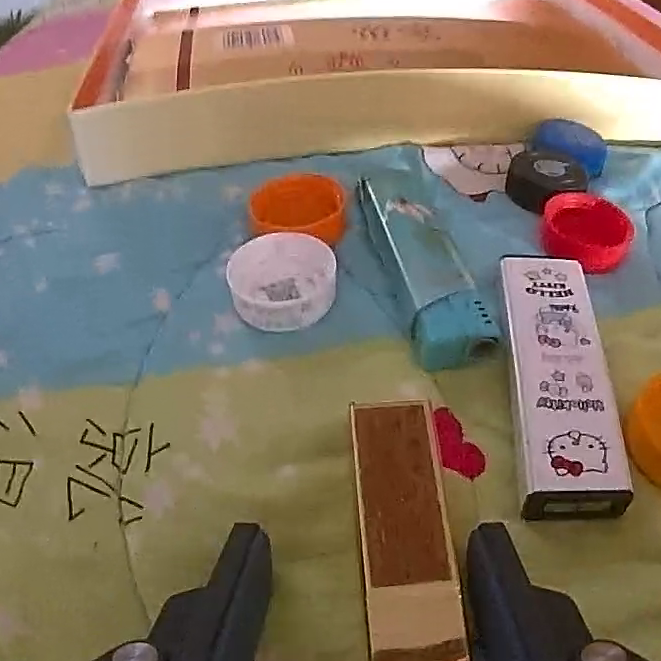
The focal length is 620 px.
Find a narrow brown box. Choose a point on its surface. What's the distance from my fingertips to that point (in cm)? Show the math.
Where the fingertips would meet: pixel (371, 542), depth ≈ 13.1 cm
Narrow brown box: pixel (408, 556), depth ≈ 10.8 cm
Ahead = object depth - fingertip depth = 10.8 - 13.1 = -2.3 cm
Right of the fingertips ≈ 0.7 cm
Down from the fingertips ≈ -0.3 cm
Distance = √(ahead² + right² + down²) = √((-2.3)² + 0.7² + (-0.3)²) = 2.4 cm
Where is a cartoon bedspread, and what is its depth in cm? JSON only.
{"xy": [19, 434], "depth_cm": 13.9}
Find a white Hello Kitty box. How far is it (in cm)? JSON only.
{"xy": [564, 407], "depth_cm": 13.9}
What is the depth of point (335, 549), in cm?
12.7
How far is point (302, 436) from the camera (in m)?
0.14
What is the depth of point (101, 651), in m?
0.11
